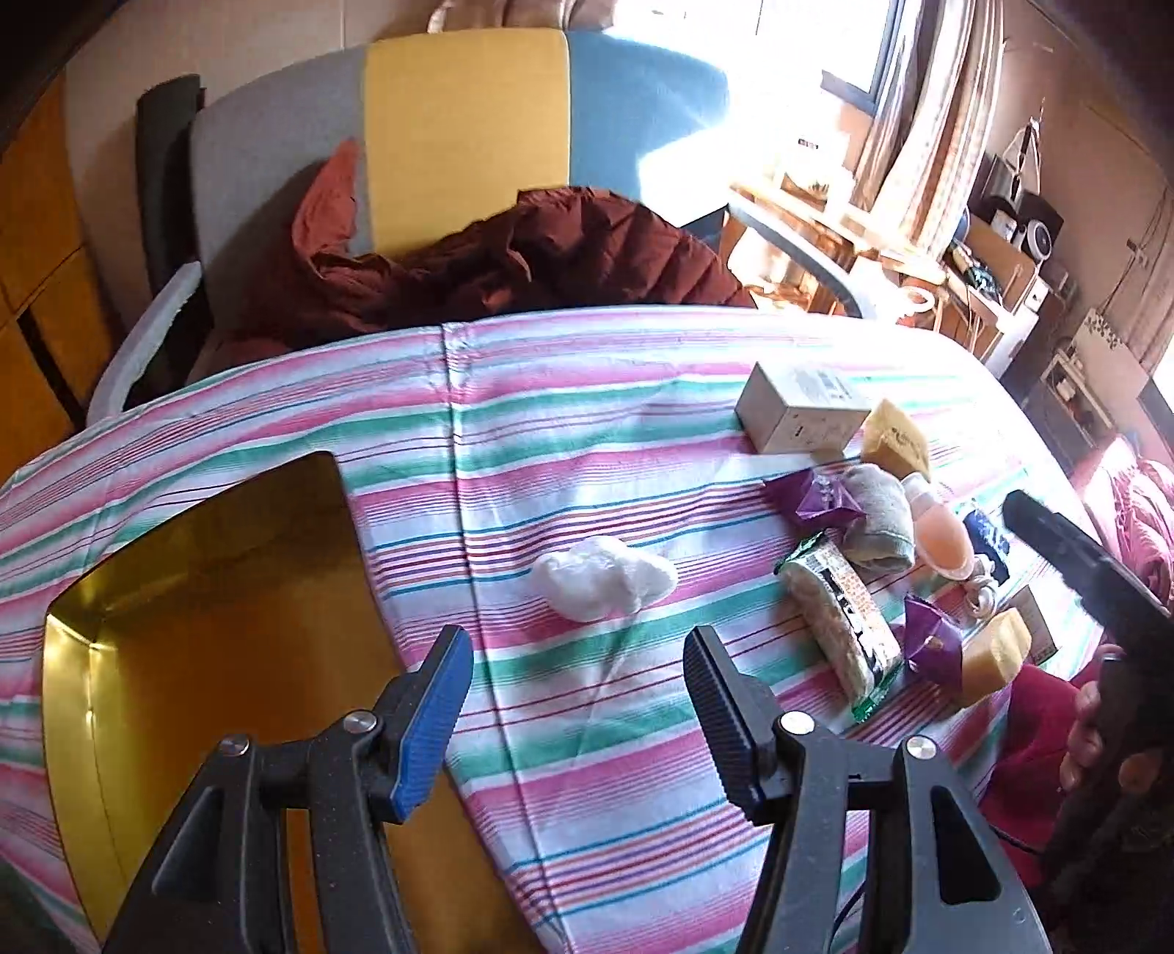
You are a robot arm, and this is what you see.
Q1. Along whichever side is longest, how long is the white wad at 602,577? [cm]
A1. 6.8 cm

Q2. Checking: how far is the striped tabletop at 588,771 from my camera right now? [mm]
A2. 185 mm

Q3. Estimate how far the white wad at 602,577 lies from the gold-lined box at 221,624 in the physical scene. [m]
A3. 0.227 m

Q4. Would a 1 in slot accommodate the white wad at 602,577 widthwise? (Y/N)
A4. N

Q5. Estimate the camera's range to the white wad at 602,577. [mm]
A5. 208 mm

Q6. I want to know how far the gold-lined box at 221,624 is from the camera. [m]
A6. 0.202 m

